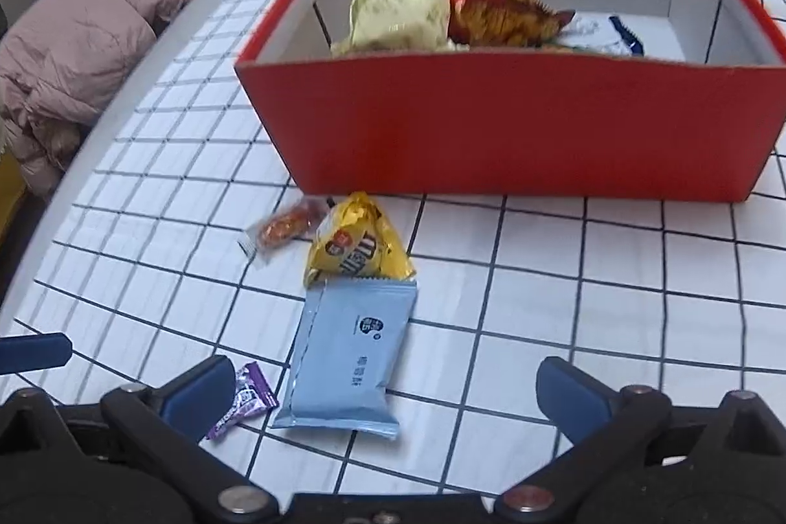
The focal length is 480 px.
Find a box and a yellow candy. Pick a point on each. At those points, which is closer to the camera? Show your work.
Box: pixel (687, 121), depth ≈ 19.0 cm
Yellow candy: pixel (357, 241), depth ≈ 24.3 cm
Comparison: 19.0 < 24.3
Closer: box
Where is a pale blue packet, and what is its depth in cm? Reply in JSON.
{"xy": [353, 320], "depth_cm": 23.8}
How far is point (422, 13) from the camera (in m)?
0.261
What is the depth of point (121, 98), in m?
0.448
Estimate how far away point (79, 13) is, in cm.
80.7
